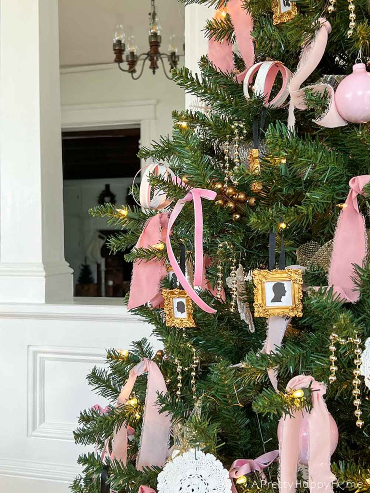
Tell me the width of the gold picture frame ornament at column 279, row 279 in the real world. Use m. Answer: 0.066 m.
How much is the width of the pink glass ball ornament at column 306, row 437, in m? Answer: 0.083 m.
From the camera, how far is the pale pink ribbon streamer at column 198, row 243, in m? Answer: 1.126 m.
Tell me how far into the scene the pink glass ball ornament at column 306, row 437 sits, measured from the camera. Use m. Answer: 1.066 m.
